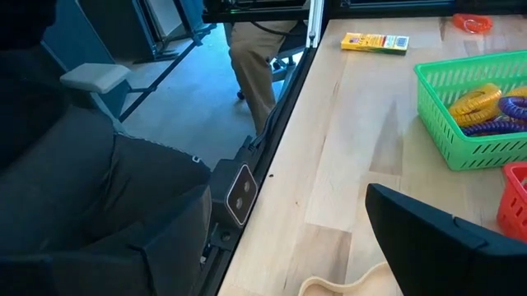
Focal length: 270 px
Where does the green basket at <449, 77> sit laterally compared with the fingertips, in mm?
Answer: 181 mm right.
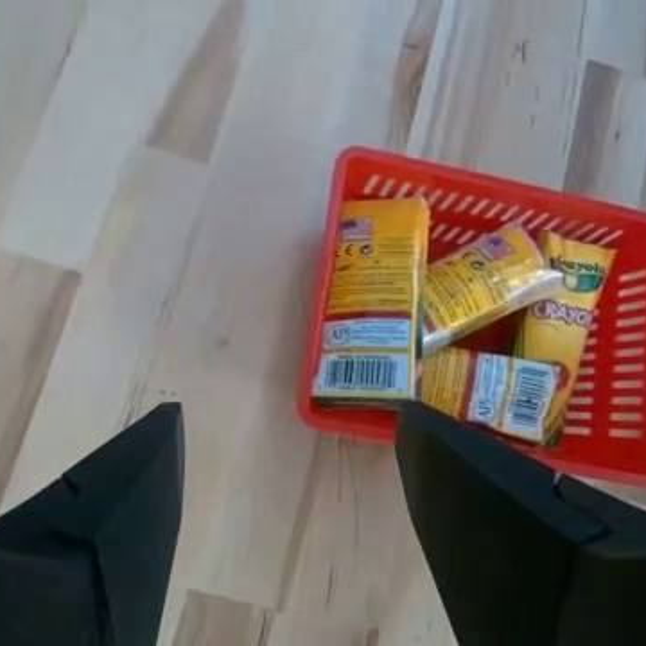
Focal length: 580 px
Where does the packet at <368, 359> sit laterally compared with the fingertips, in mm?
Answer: 34 mm right.
